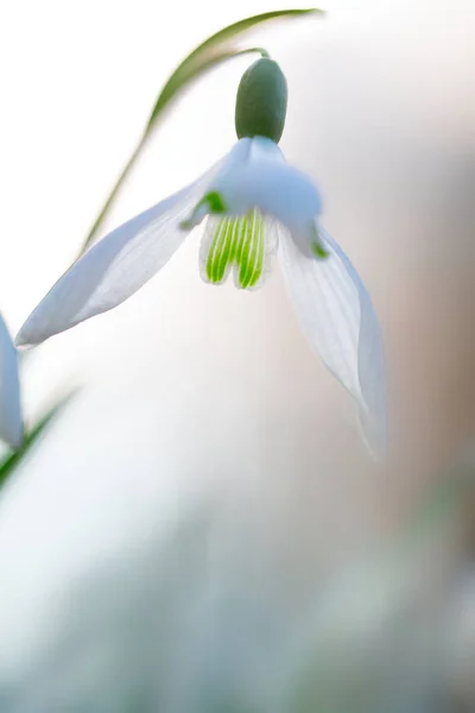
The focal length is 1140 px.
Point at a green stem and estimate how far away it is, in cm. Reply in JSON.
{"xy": [138, 155], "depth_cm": 9.6}
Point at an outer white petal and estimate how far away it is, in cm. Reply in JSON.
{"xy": [341, 326], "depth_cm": 9.2}
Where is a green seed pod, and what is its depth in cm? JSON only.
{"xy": [261, 101], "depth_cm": 9.3}
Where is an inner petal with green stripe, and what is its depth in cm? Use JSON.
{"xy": [238, 248], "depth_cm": 9.7}
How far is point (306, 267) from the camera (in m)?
0.09
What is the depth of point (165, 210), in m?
0.09
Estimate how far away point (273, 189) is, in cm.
7.8
